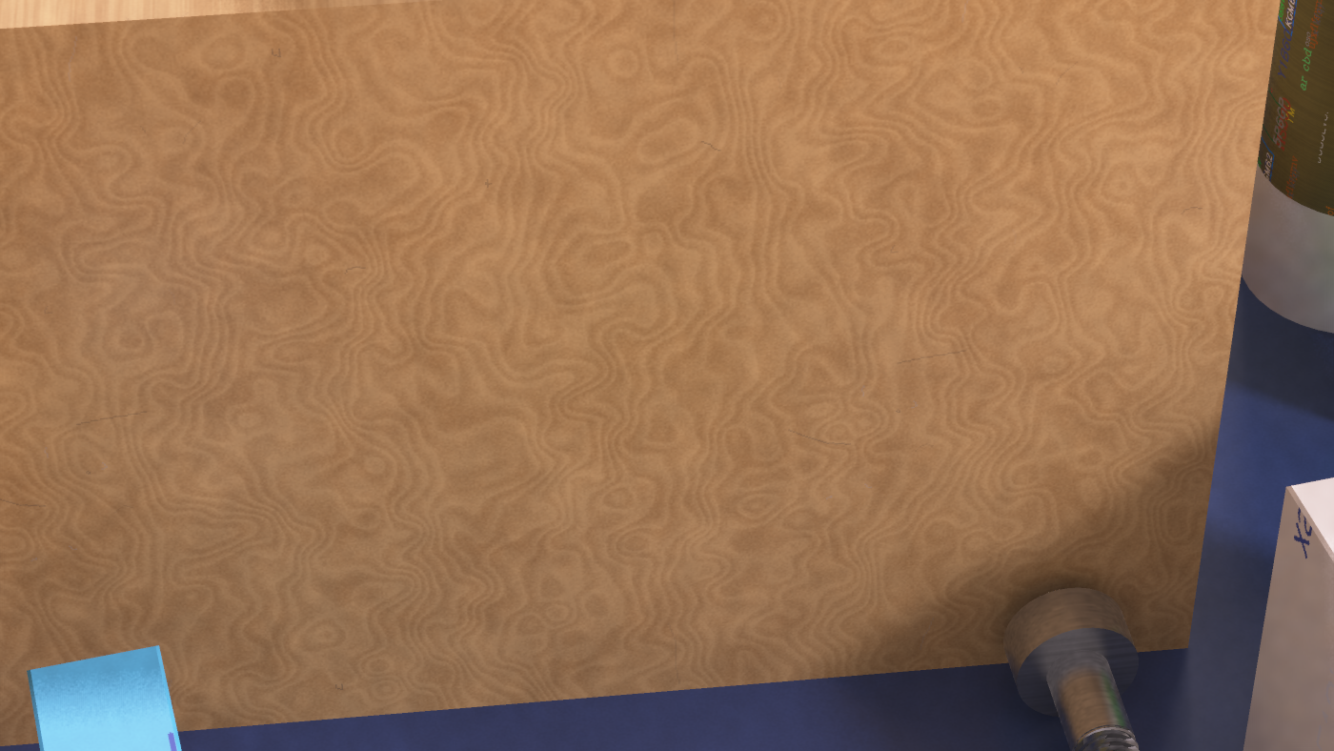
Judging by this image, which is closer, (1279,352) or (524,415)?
(524,415)

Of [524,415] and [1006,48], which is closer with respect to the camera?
[1006,48]

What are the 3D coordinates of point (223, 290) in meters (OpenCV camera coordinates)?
(-0.097, -0.019, 0.699)

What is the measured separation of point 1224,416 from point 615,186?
0.250m

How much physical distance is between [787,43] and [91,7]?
14.5 cm

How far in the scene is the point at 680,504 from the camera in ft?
2.478

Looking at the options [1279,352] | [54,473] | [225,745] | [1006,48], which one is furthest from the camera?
[1279,352]

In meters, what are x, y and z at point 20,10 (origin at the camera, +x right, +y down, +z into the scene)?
(-0.132, -0.075, 0.655)

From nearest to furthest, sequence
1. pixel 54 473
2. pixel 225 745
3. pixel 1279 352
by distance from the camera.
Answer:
pixel 54 473, pixel 225 745, pixel 1279 352

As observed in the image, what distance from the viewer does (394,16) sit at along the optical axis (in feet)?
2.162

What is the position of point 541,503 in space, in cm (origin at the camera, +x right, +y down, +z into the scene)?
(-2.9, 3.0, 75.0)

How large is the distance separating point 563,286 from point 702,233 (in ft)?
0.109

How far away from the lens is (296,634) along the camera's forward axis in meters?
0.769

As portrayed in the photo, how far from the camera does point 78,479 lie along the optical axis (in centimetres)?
73.0

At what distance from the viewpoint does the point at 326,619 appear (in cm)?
76.7

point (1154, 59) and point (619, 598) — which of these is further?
point (619, 598)

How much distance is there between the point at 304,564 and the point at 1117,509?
0.641ft

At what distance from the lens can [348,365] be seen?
0.717m

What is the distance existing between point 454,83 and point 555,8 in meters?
0.028

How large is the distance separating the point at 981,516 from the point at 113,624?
0.209 m

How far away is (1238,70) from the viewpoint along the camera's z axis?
69.2 centimetres

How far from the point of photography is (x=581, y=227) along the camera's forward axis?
69.9 centimetres

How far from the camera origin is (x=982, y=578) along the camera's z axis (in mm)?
782
